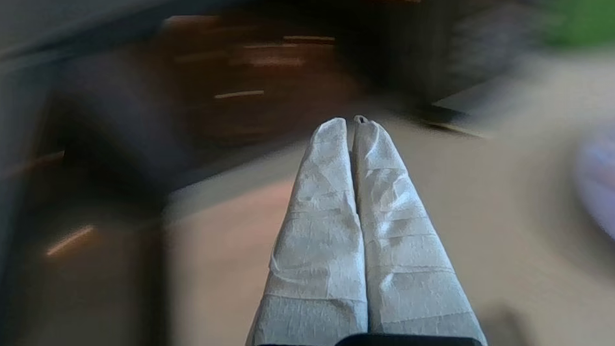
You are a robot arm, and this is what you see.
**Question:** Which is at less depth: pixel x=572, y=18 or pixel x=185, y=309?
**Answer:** pixel x=185, y=309

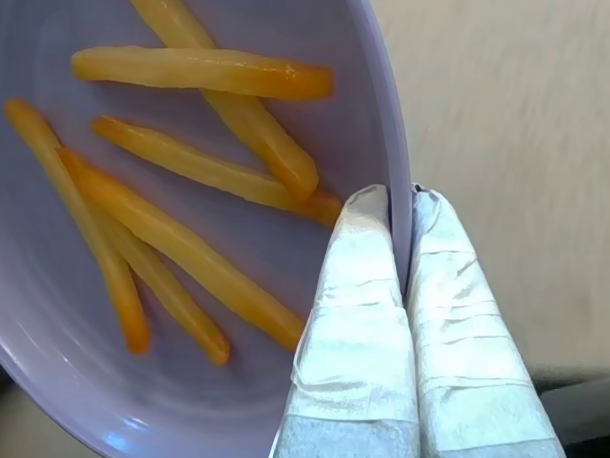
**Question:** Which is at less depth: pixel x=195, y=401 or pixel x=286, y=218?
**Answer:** pixel x=286, y=218

